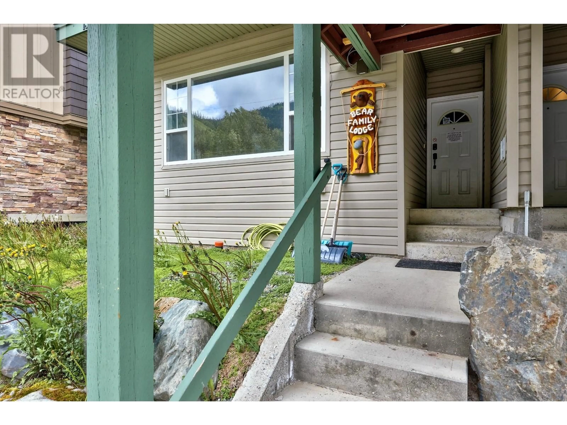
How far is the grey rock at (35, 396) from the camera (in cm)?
154.0
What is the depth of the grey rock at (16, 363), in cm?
189.5
